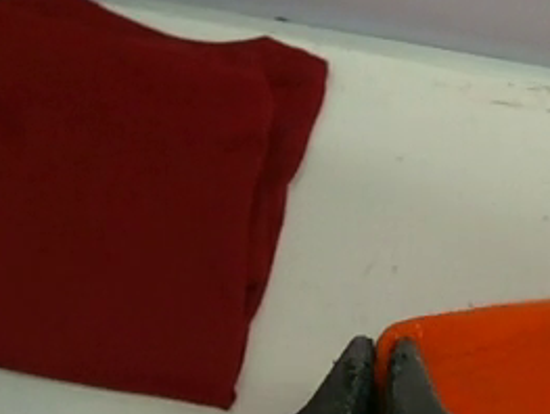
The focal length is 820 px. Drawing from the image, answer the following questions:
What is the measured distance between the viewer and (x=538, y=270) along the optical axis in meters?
0.522

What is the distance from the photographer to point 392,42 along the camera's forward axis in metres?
0.573

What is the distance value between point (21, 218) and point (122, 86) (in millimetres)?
98

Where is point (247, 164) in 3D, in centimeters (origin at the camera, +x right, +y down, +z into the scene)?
(-1.5, -2.6, 50.8)

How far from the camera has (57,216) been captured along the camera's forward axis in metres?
0.503

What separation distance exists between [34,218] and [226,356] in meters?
0.136

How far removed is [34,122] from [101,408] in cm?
17.4

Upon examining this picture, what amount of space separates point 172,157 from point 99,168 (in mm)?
43

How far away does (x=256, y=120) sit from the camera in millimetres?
511

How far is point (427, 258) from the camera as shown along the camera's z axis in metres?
0.525

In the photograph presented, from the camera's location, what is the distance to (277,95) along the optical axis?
53.3 centimetres

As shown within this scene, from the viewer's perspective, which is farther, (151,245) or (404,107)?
(404,107)

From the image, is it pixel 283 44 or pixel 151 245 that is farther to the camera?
pixel 283 44

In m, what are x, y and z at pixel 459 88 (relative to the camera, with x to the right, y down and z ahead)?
(0.128, -0.083, 0.562)

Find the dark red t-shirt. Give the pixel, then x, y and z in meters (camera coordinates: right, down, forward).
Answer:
(63, 218), at (-0.120, 0.008, 0.503)

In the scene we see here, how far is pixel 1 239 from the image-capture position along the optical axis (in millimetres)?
498

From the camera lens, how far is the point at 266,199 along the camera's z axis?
51.9 cm
